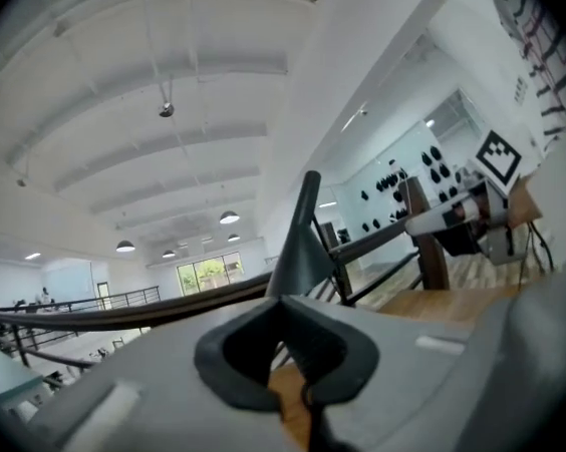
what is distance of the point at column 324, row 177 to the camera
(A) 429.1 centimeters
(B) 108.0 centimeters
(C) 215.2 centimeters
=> A
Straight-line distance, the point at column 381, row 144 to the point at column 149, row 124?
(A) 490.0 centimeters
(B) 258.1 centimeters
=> A
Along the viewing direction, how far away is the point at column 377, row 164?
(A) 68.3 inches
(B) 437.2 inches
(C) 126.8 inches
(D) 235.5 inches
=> C
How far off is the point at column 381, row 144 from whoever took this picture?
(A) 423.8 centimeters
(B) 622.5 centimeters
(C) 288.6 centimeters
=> C
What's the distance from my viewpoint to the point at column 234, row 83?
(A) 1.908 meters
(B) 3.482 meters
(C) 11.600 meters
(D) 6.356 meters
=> A
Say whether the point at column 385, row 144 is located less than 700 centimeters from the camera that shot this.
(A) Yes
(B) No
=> A
